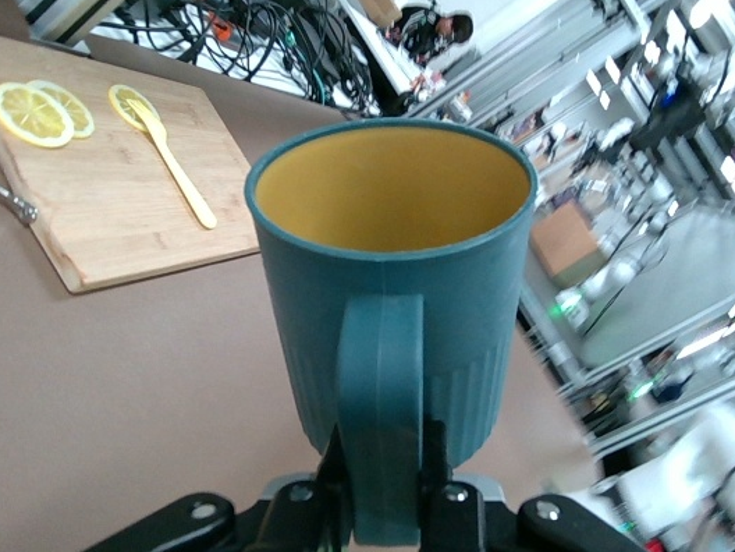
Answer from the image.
Which lies at the greater depth: the cup located at (393, 223) or the handle located at (380, 345)? Answer in a sentence. -> Ranking the cup located at (393, 223) and the handle located at (380, 345) by depth, the farther comes out as the cup.
What would you say the width of the cup located at (393, 223) is? Answer in centimeters. Answer in a sentence. -> A gripper closing on the cup located at (393, 223) needs an opening of about 6.5 centimetres.
Give your best guess for how wide the handle located at (380, 345) is. Answer in centimeters. Answer in a sentence. -> For the handle located at (380, 345), the width is 1.7 centimetres.
I need the length of the cup located at (393, 223). Answer in centimeters. Answer in a sentence. -> Judging from the image, the cup located at (393, 223) is about 11.0 centimetres long.
